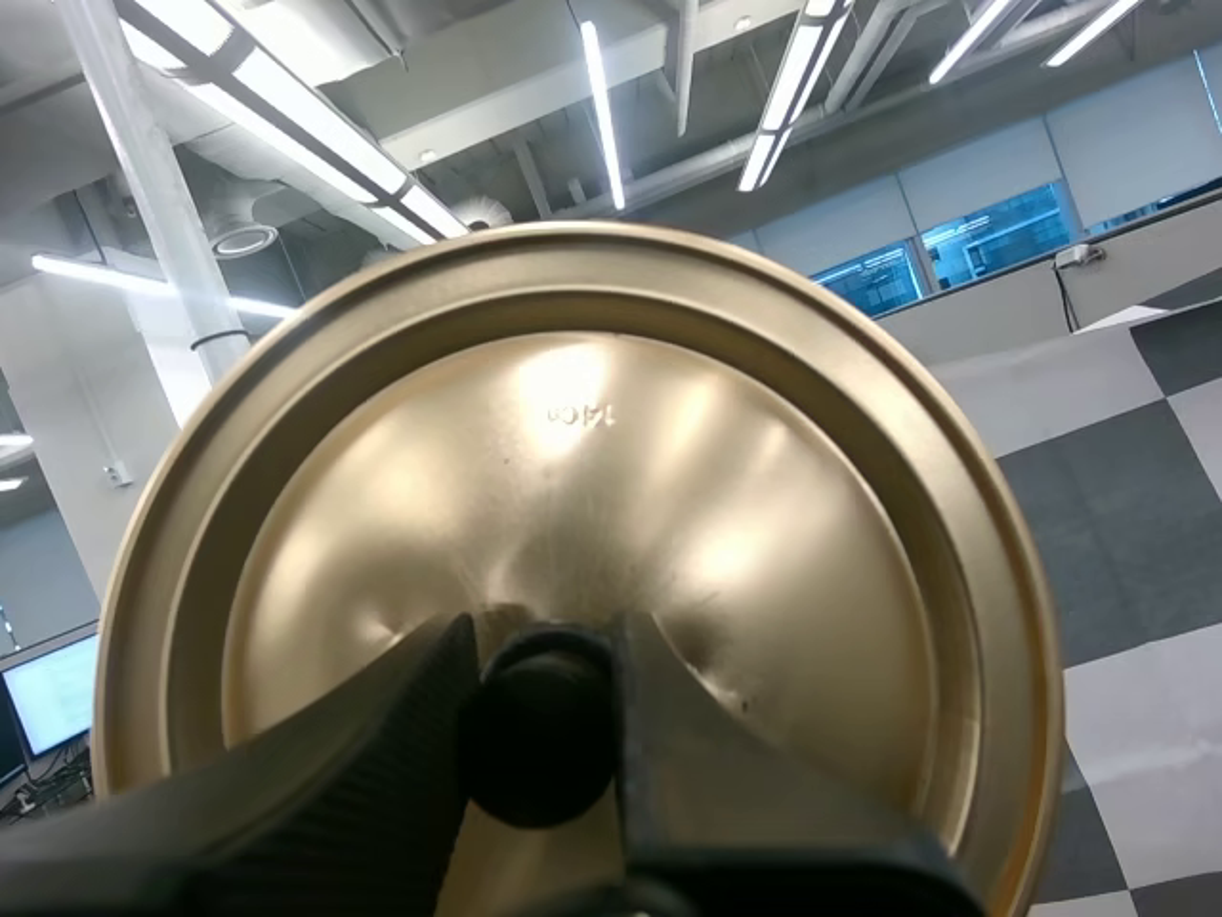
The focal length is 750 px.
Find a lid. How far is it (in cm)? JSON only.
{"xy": [545, 421], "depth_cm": 14.4}
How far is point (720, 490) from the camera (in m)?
0.142
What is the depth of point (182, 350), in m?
4.051
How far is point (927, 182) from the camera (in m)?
5.089
